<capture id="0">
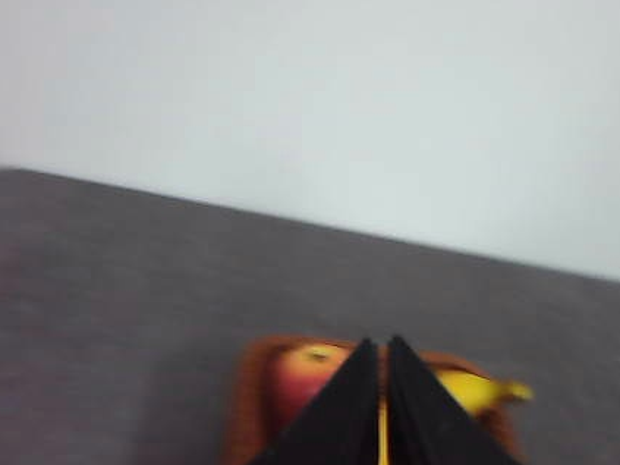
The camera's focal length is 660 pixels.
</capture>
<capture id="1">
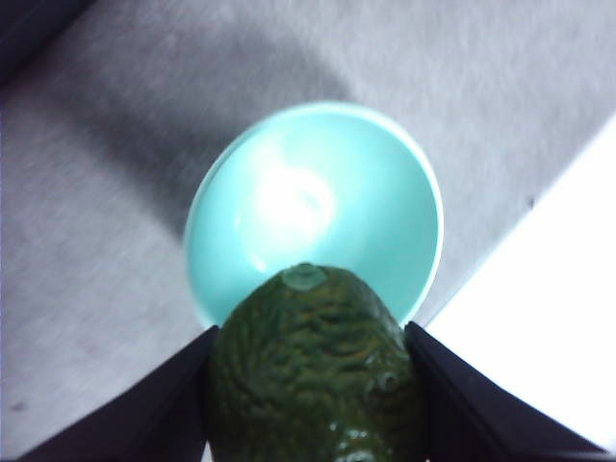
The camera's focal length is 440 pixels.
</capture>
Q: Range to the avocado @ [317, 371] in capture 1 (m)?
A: 0.083 m
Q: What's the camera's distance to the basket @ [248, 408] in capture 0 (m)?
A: 0.457 m
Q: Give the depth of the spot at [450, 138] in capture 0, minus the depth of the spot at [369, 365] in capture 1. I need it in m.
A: 0.641 m
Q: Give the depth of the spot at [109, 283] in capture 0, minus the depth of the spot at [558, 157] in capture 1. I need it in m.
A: 0.330 m
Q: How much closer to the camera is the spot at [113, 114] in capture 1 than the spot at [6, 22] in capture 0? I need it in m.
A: 0.462 m
